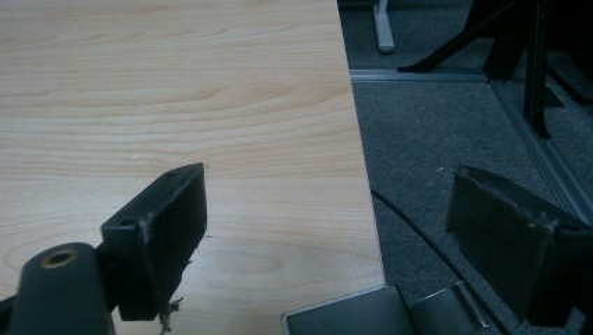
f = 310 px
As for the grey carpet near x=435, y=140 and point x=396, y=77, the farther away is point x=396, y=77.
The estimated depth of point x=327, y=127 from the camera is 19.0 cm.
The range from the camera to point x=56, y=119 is 20.8 cm.
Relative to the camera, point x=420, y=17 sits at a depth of 149.9 cm.
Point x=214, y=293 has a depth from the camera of 12.5 cm.
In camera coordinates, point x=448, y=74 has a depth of 117.6 cm.
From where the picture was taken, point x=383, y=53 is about 128.1 cm away.
